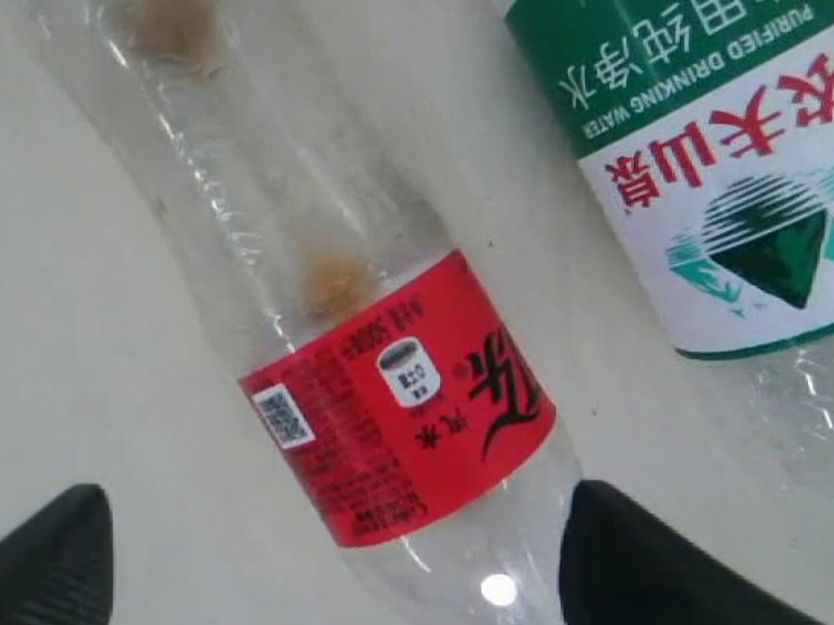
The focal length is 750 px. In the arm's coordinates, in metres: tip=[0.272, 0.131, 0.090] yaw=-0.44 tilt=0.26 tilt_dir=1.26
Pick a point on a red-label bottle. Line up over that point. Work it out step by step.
Red-label bottle: pixel (393, 398)
Where the gripper would land: (342, 466)
Error right in the picture ≈ 0.010 m
Error up in the picture ≈ 0.016 m
Picture right, in the arm's axes = (cos(yaw), sin(yaw)) = (cos(-0.44), sin(-0.44)) = (0.905, -0.426)
Picture up, in the arm's axes = (-sin(yaw), cos(yaw)) = (0.426, 0.905)
Move = error right × picture right + error up × picture up = 0.010 × (0.905, -0.426) + 0.016 × (0.426, 0.905) = (0.016, 0.010) m
New position = tip + move = (0.272, 0.131) + (0.016, 0.010) = (0.288, 0.141) m
Length of the move = √(0.016² + 0.010²) = 0.019 m
Lined up to begin with (within 0.02 m)? 0.019 < 0.02, so yes
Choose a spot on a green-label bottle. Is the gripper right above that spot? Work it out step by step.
Green-label bottle: pixel (682, 200)
Where the gripper would land: (342, 466)
Error right in the picture ≈ 0.069 m
Error up in the picture ≈ 0.058 m
Picture right, in the arm's axes = (cos(yaw), sin(yaw)) = (cos(-0.44), sin(-0.44)) = (0.905, -0.426)
Picture up, in the arm's axes = (-sin(yaw), cos(yaw)) = (0.426, 0.905)
Move = error right × picture right + error up × picture up = 0.069 × (0.905, -0.426) + 0.058 × (0.426, 0.905) = (0.087, 0.023) m
New position = tip + move = (0.272, 0.131) + (0.087, 0.023) = (0.359, 0.154) m
Length of the move = √(0.087² + 0.023²) = 0.090 m
Lined up (within 0.02 m)? 0.090 ≥ 0.02, so no
